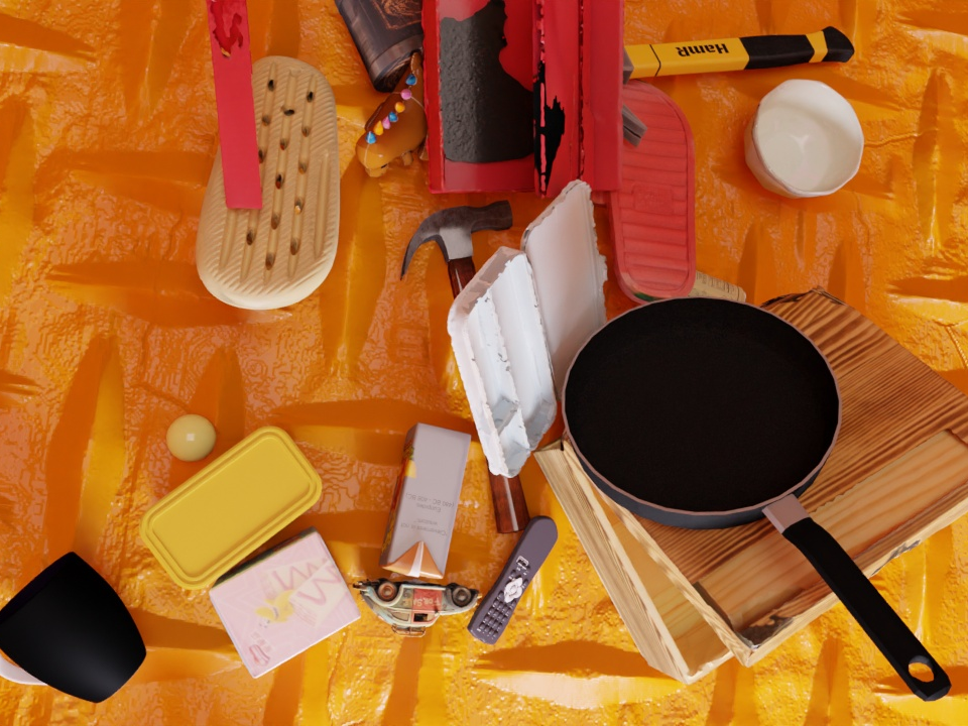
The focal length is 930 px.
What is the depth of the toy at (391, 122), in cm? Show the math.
Edges: (422, 62), (356, 157)
Actual span ≈ 10.2 cm
Apparent span = √((422 - 356)² + (157 - 62)²) = 116 px
Depth = focal length · actual span / apparent span = 930 · 10.2 / 116 = 81.8 cm
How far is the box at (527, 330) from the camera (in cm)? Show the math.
Edges: (589, 189), (472, 420)
Actual span ≈ 21.6 cm
Apparent span = √((589 - 472)² + (420 - 189)²) = 259 px
Depth = focal length · actual span / apparent span = 930 · 21.6 / 259 = 77.6 cm
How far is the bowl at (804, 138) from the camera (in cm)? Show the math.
Edges: (744, 139), (864, 139)
Actual span ≈ 11.9 cm
Apparent span = 864 - 744 = 120 px
Depth = focal length · actual span / apparent span = 930 · 11.9 / 120 = 92.2 cm
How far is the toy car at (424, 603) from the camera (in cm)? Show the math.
Edges: (352, 585), (480, 594)
Actual span ≈ 11.1 cm
Apparent span = √((480 - 352)² + (594 - 585)²) = 128 px
Depth = focal length · actual span / apparent span = 930 · 11.1 / 128 = 80.6 cm
